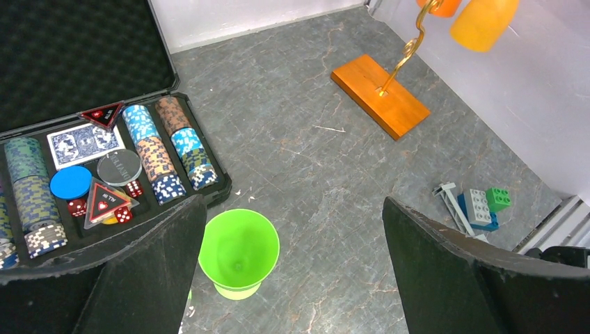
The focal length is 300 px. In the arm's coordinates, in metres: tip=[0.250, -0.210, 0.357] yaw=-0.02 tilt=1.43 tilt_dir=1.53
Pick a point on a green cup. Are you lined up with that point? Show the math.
Green cup: pixel (238, 257)
Going straight down, the gripper lands at: (264, 279)
Gap right in the picture ≈ -0.029 m
Gap up in the picture ≈ 0.038 m
Picture right, in the arm's axes = (cos(yaw), sin(yaw)) = (cos(-0.02), sin(-0.02)) = (1.000, -0.020)
Picture up, in the arm's axes = (-sin(yaw), cos(yaw)) = (0.020, 1.000)
Move = gap right * picture right + gap up * picture up = -0.029 * (1.000, -0.020) + 0.038 * (0.020, 1.000) = (-0.028, 0.039) m
Target = tip + move = (0.250, -0.210) + (-0.028, 0.039) = (0.222, -0.171) m
Length of the move = sqrt((-0.028)^2 + 0.039^2) = 0.048 m
Lined up (within 0.02 m)? 0.048 >= 0.02, so no
